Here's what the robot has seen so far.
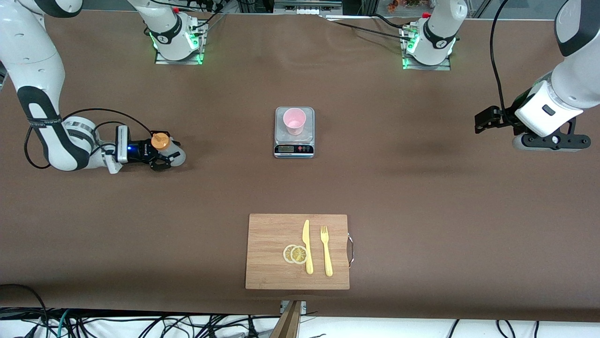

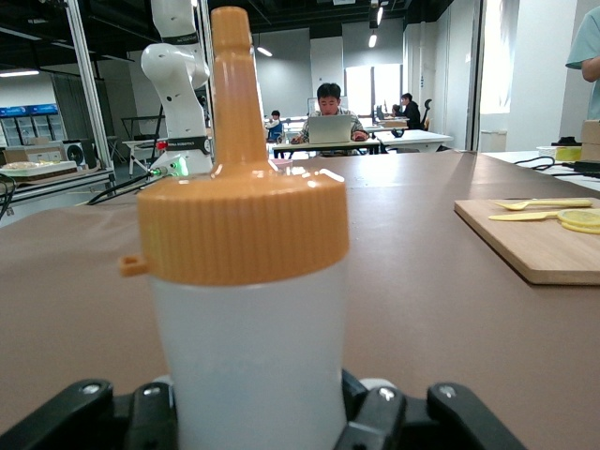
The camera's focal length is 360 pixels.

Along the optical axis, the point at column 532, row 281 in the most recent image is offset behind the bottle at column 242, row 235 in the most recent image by 29 centimetres.
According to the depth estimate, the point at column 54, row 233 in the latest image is 68 centimetres from the camera.
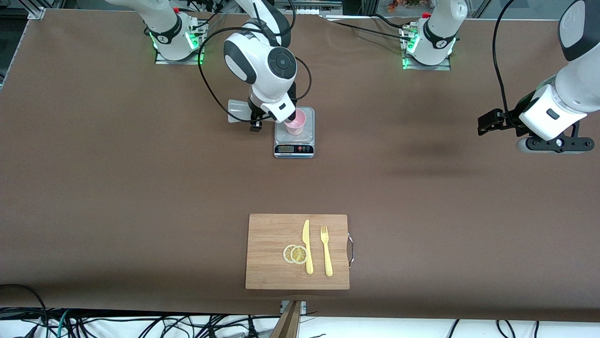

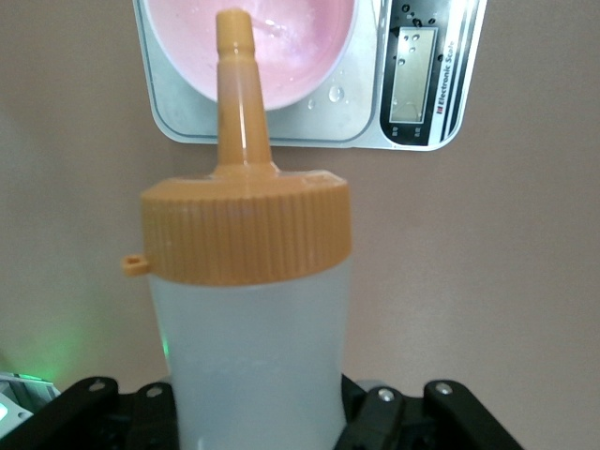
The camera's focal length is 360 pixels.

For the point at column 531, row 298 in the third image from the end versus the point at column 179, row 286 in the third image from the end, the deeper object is the point at column 531, row 298 in the third image from the end.
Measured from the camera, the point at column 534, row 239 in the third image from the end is 45 centimetres away.
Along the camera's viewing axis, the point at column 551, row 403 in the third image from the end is 22 centimetres out.
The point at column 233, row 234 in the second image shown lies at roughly 8 centimetres from the camera.
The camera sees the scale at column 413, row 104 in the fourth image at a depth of 23 centimetres.
